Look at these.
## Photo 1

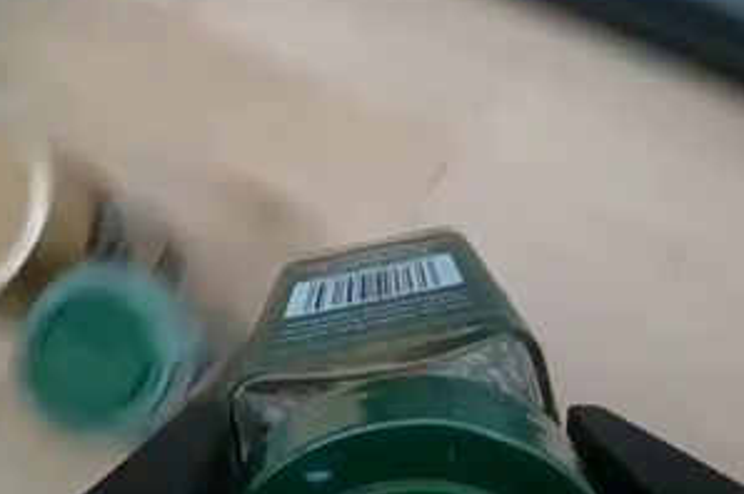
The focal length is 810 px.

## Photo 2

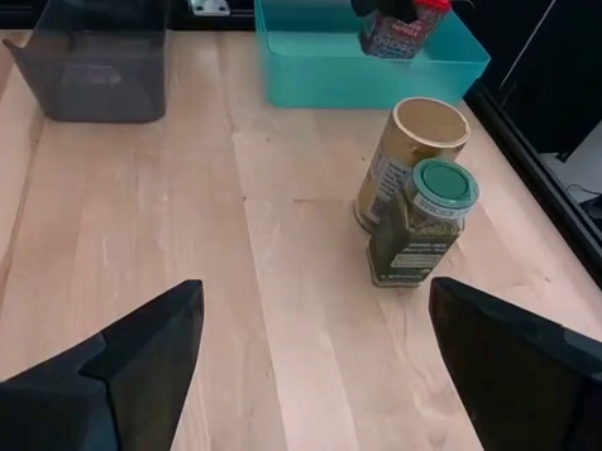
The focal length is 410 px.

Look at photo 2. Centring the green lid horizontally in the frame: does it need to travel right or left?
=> left
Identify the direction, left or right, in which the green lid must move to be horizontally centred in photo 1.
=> right
